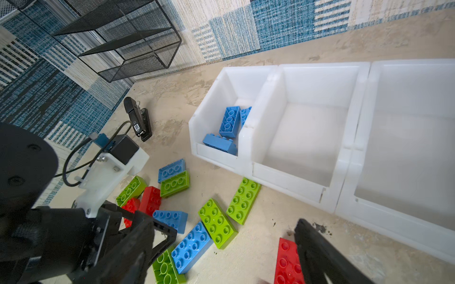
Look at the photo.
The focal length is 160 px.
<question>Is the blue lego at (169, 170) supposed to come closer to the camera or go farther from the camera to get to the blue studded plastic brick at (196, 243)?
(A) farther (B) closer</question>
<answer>(B)</answer>
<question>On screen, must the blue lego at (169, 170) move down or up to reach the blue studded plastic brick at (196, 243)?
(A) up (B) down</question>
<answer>(B)</answer>
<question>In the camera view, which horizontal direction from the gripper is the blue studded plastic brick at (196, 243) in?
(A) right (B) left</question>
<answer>(B)</answer>
